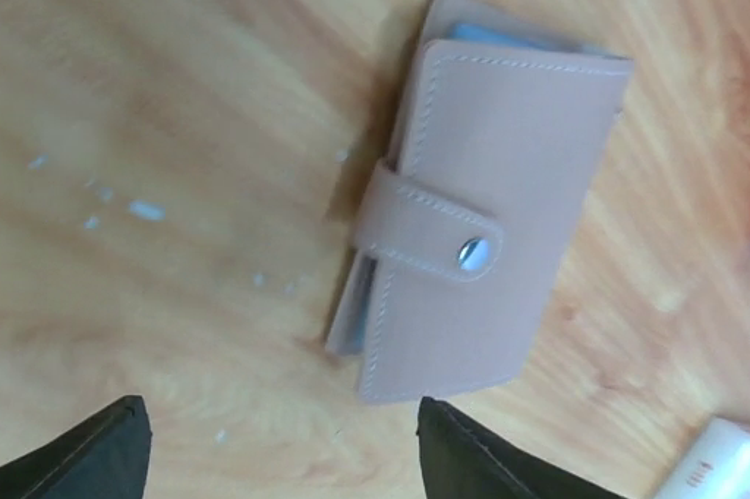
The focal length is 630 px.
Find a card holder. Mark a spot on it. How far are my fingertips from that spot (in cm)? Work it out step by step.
Where the fingertips would meet: pixel (262, 412), depth ≈ 14.9 cm
Card holder: pixel (507, 113), depth ≈ 17.7 cm
Ahead = object depth - fingertip depth = 17.7 - 14.9 = 2.8 cm
Right of the fingertips ≈ 6.8 cm
Down from the fingertips ≈ -8.1 cm
Straight-line distance = √(ahead² + right² + down²) = √(2.8² + 6.8² + (-8.1)²) = 10.9 cm
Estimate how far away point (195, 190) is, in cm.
15.5
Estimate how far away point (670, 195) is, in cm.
24.2
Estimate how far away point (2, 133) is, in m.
0.130
